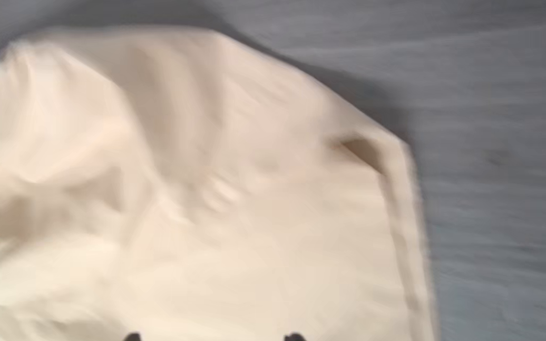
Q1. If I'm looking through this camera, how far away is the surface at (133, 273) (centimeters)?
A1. 25.7

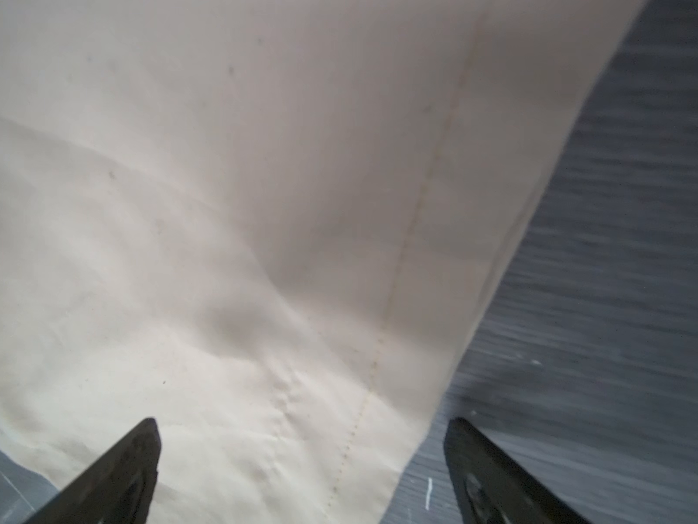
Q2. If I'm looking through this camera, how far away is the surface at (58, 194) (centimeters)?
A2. 8.6

